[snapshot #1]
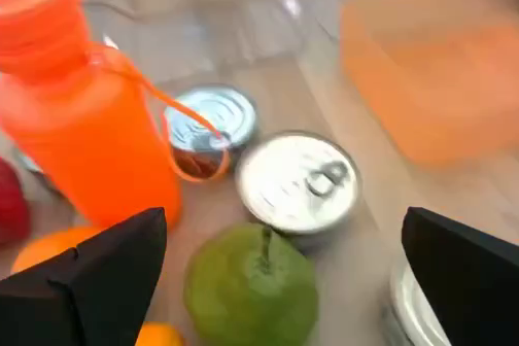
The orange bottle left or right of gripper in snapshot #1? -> Left.
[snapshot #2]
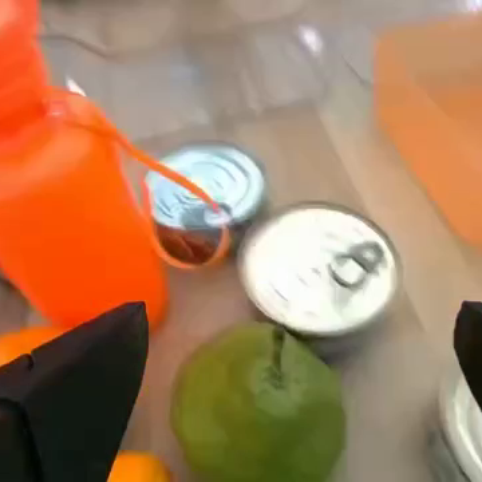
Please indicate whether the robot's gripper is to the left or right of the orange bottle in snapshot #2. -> Right.
